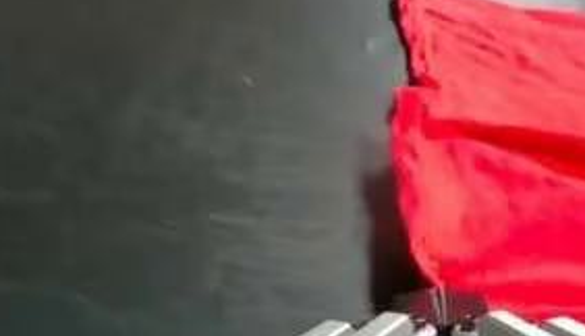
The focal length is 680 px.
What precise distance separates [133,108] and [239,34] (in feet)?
0.314

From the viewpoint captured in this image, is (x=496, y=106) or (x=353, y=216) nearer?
(x=353, y=216)

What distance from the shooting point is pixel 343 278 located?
0.741 feet

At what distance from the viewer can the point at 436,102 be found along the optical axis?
1.042 feet

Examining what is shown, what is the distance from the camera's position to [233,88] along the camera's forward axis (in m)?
0.323

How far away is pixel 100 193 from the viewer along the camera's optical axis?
0.249m

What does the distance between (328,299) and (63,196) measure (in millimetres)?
97

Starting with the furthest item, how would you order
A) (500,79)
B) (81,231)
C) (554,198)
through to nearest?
1. (500,79)
2. (554,198)
3. (81,231)

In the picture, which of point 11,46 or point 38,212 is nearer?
point 38,212

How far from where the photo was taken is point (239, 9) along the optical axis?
0.401m

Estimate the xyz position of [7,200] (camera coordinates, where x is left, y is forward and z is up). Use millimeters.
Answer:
(91, 241, -10)

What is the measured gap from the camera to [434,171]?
27.4cm

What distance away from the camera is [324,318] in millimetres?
211

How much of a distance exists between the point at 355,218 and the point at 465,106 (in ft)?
0.334

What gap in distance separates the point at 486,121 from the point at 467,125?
10 mm

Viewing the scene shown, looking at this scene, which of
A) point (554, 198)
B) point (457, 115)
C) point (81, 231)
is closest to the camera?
point (81, 231)

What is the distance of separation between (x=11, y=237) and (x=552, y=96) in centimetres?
26.3

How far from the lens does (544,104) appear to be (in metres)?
0.340

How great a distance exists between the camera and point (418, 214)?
0.802 feet

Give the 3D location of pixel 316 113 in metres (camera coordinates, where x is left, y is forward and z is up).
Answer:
(-0.012, 0.312, 0.025)

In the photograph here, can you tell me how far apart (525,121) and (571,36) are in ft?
0.483

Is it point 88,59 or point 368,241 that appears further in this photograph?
point 88,59

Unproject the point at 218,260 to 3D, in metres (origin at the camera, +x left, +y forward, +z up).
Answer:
(0.022, 0.227, -0.029)
